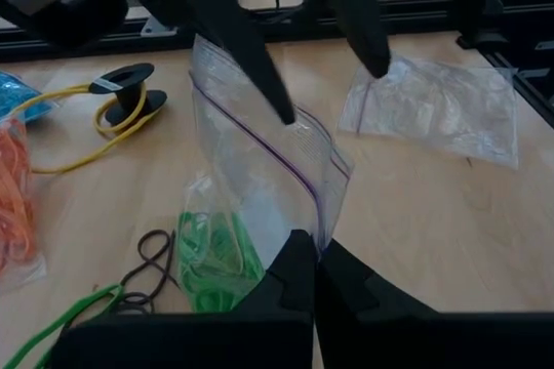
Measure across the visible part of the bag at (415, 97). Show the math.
Real size: about 16.3 cm
Edge pixels: (352, 84), (515, 119)
Size in pixels = sqrt((515 - 352)^2 + (119 - 84)^2) = 167 px
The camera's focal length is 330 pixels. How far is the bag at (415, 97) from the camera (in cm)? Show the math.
Depth = focal length * real size / size in pixels = 330 * 16.3 / 167 = 32.2 cm
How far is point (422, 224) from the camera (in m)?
0.24
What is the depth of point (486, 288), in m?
0.21
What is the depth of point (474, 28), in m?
0.44
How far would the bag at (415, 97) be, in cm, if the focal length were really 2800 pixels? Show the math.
Depth = focal length * real size / size in pixels = 2800 * 16.3 / 167 = 273.3 cm
